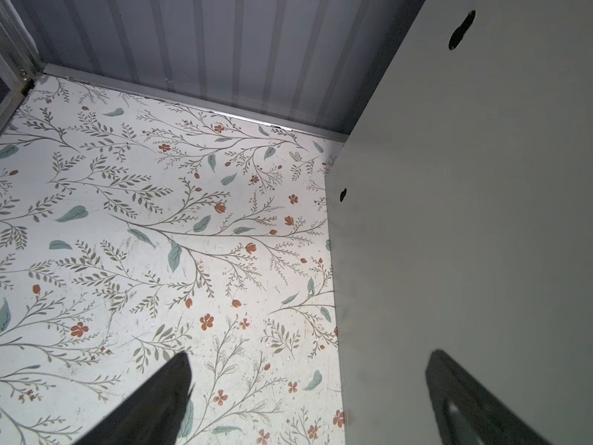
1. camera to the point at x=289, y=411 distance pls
29.5 cm.
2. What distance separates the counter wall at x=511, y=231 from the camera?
13.5 cm.
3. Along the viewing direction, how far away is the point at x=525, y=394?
12.2 cm.
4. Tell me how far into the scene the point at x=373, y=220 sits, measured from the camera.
28.1 cm.
